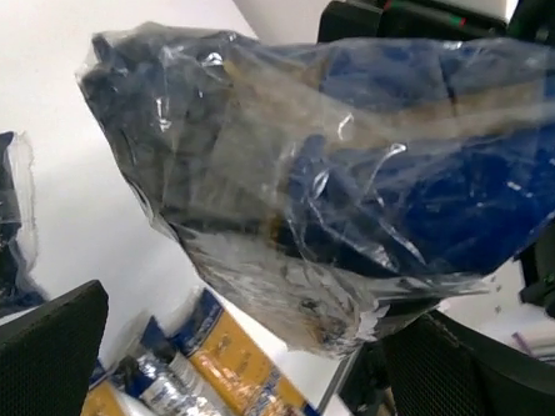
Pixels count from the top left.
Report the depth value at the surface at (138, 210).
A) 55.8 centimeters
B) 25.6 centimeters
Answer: A
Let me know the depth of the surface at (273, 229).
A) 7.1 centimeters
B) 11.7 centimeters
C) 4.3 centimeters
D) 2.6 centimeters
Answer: A
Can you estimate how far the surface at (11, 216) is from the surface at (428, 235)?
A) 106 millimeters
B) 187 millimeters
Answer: B
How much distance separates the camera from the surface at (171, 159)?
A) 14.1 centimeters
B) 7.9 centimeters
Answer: B
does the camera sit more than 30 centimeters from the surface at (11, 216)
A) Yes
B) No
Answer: B
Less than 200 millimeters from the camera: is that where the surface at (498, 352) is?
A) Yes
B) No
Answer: A
